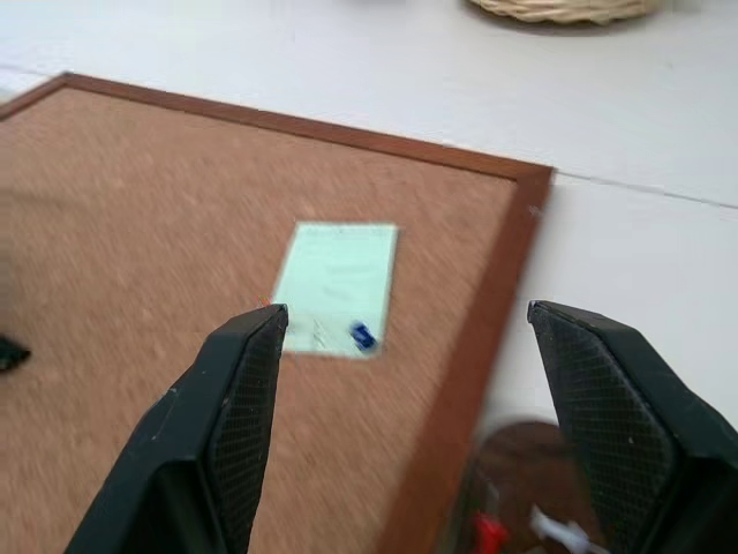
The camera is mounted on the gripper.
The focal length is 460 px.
In this image, is the spot at (539, 166) over 0.1 m away from the camera?
yes
The spot at (268, 266) is how far from the camera? Answer in a sentence.
The picture puts the spot at (268, 266) at a depth of 0.214 m.
How much further from the lens than the spot at (632, 488) is the spot at (325, 458)? Answer in a sentence.
Subtracting the depth of the spot at (632, 488) from that of the spot at (325, 458) gives 0.085 m.
